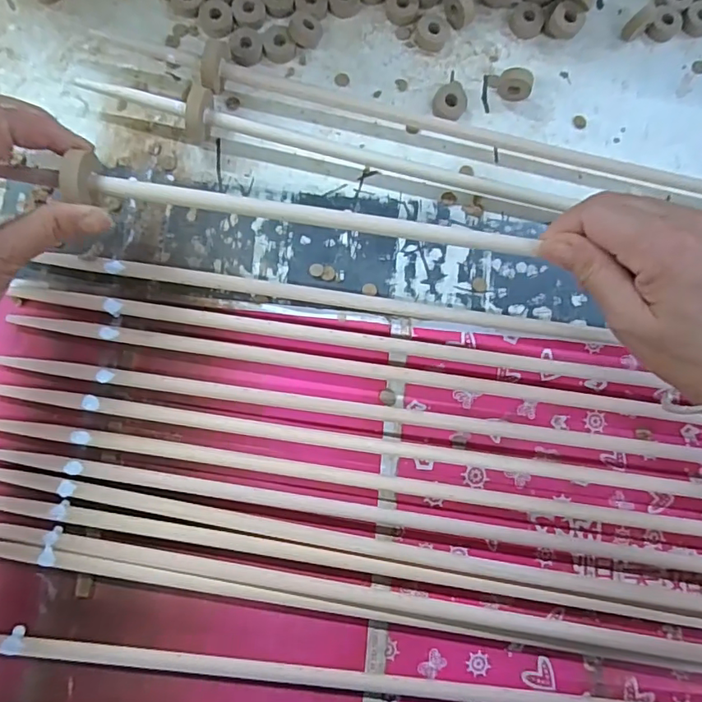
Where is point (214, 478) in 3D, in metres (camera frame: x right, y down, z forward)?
(-0.089, 0.084, 0.335)

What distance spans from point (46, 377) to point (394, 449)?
0.771 ft

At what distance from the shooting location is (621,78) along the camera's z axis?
39.8 cm

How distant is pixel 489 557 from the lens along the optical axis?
34.4 centimetres

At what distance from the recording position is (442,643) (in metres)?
0.336

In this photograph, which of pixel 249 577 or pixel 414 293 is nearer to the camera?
pixel 249 577

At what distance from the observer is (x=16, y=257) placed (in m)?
0.263

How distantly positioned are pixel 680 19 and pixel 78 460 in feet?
1.779

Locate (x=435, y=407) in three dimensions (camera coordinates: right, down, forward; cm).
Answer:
(5.9, 3.9, 35.7)

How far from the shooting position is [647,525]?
1.156 ft

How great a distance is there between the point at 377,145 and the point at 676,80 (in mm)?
243

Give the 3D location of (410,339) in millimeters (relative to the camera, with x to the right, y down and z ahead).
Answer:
(42, -8, 363)

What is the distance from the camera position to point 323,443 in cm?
34.8

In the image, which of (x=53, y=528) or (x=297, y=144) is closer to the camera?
(x=53, y=528)

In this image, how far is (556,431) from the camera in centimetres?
35.9

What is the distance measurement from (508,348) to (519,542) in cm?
13.3

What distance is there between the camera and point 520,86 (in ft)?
1.241

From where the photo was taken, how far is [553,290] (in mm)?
374

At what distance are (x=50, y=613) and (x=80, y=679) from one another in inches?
1.77

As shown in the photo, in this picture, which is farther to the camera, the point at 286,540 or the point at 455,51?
the point at 455,51
